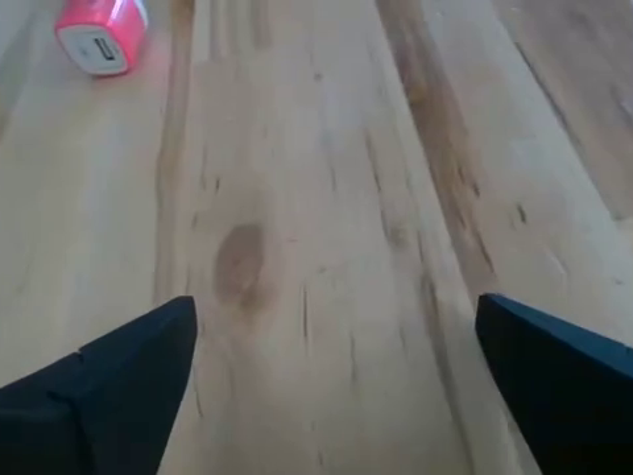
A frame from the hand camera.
**How much is the distance from pixel (54, 304) to pixel (181, 352), in centimeters? Tell me briefly.**
Roughly 7.7 centimeters in a straight line.

**How far does the camera sit from pixel (426, 314), in centimeters? Tell me briefly.**
Around 11.8 centimeters.

**Which is closer to the camera if you compare pixel (54, 304) and pixel (91, 129)? Tell me briefly.**
Pixel (54, 304), by the look of it.

